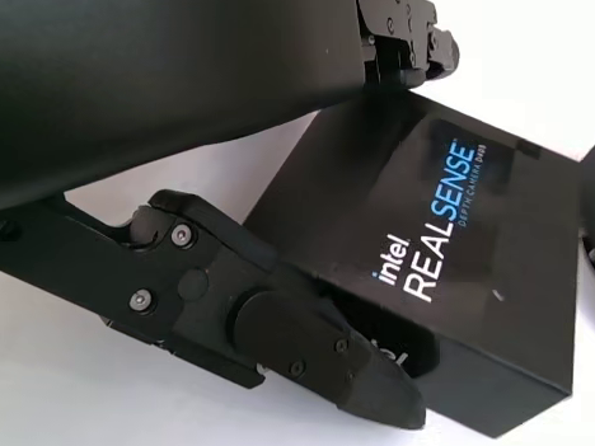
the point at (5, 343) depth (centimeters) ... 14.1
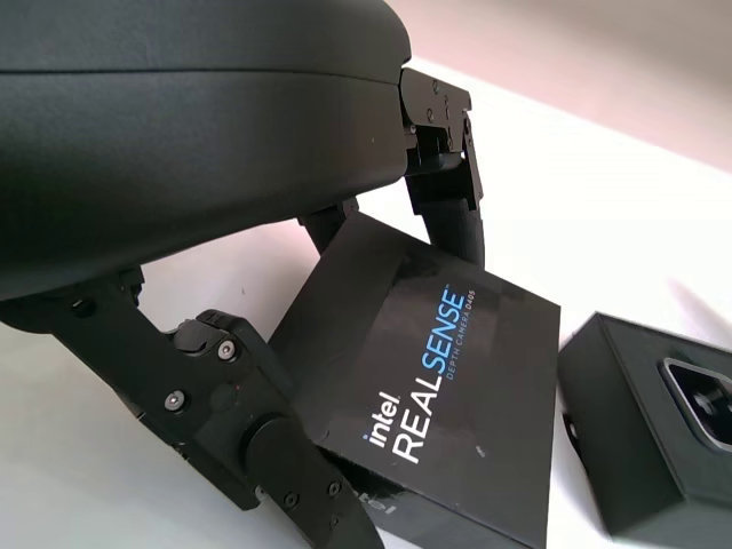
the point at (582, 451) depth (centimeters) ... 18.8
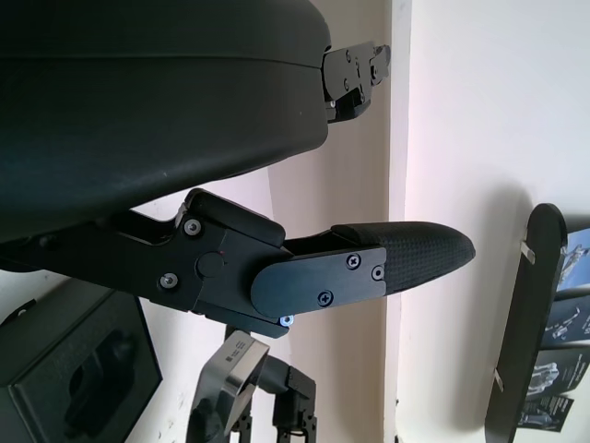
the point at (150, 366) depth (centimeters) ... 21.4
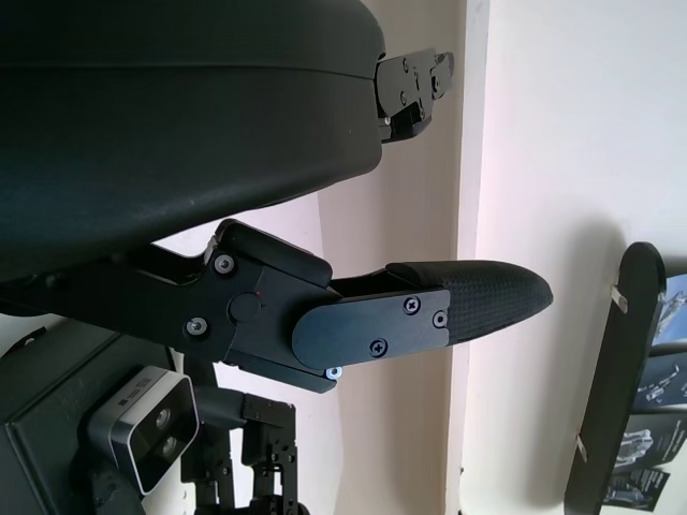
the point at (571, 314) depth (centimeters) ... 82.6
